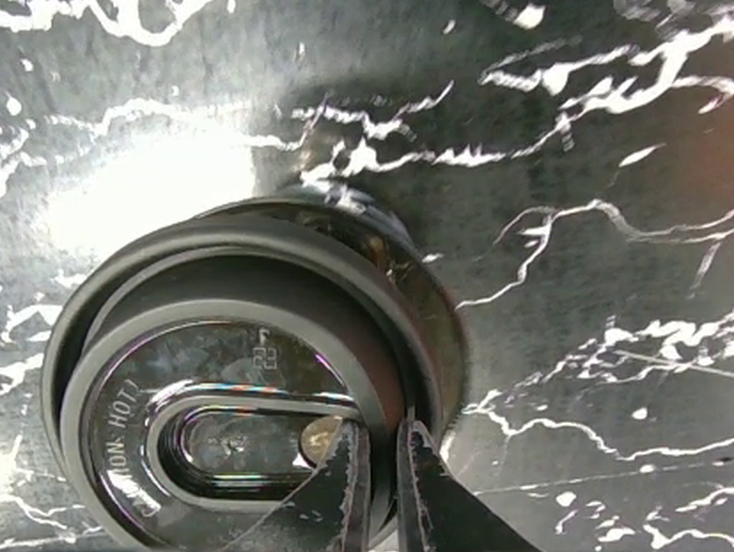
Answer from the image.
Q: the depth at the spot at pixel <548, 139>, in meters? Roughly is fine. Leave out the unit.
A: 0.24
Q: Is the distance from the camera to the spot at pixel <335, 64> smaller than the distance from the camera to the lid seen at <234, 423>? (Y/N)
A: N
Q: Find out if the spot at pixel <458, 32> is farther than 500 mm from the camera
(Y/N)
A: N
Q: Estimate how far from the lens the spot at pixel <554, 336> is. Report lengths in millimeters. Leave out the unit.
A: 264
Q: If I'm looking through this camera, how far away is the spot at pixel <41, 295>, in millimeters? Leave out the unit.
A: 269
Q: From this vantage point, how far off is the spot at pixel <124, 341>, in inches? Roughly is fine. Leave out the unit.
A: 5
